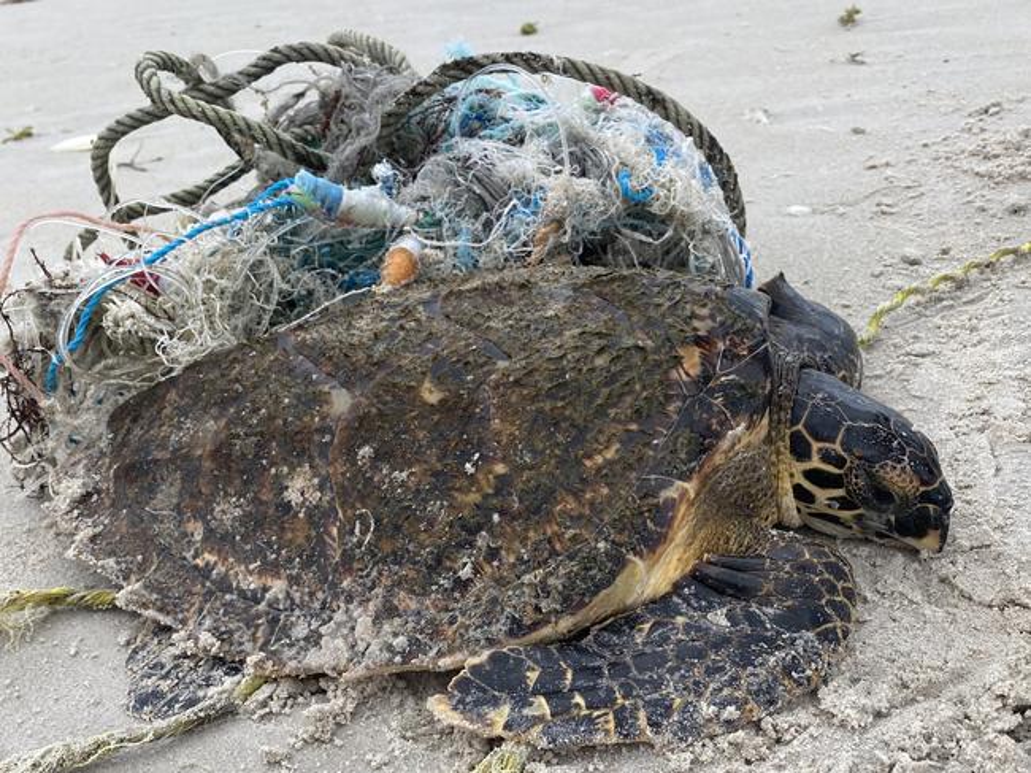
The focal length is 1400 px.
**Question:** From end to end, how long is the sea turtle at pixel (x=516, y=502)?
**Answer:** 21.3 in

